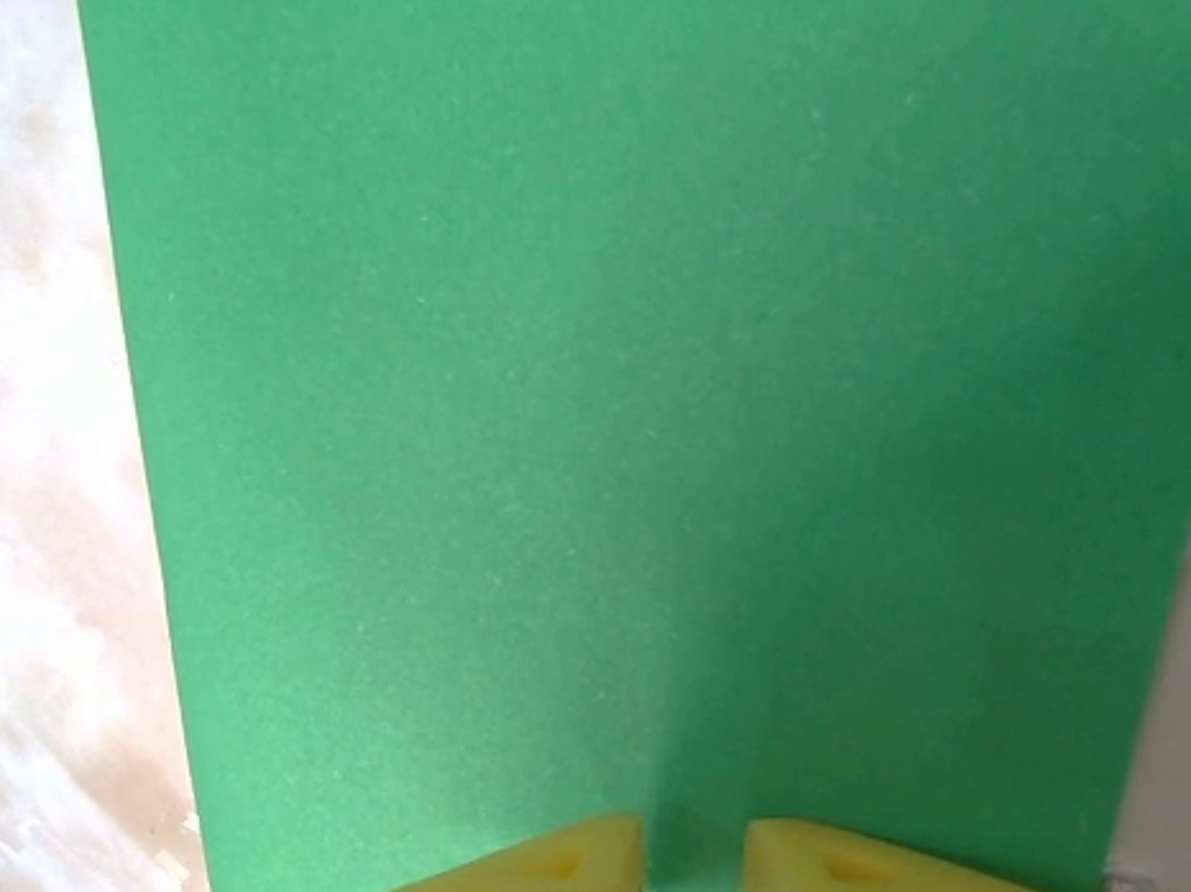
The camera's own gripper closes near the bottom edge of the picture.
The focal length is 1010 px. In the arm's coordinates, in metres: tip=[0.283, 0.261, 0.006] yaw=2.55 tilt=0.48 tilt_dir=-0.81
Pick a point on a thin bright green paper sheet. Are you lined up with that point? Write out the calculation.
Thin bright green paper sheet: at (683, 279)
Going straight down, the gripper lands at: (710, 860)
Error right in the image: about -0.002 m
Error up in the image: about 0.054 m
Image right, in the arm's axes = (cos(yaw), sin(yaw)) = (cos(2.55), sin(2.55)) = (-0.830, 0.558)
Image up, in the arm's axes = (-sin(yaw), cos(yaw)) = (-0.558, -0.830)
Move = error right * image right + error up * image up = -0.002 * (-0.830, 0.558) + 0.054 * (-0.558, -0.830) = (-0.028, -0.046) m
Target = tip + move = (0.283, 0.261) + (-0.028, -0.046) = (0.255, 0.215) m
Length of the move = sqrt((-0.028)^2 + (-0.046)^2) = 0.054 m
Lined up (within 0.02 m)? 0.054 >= 0.02, so no
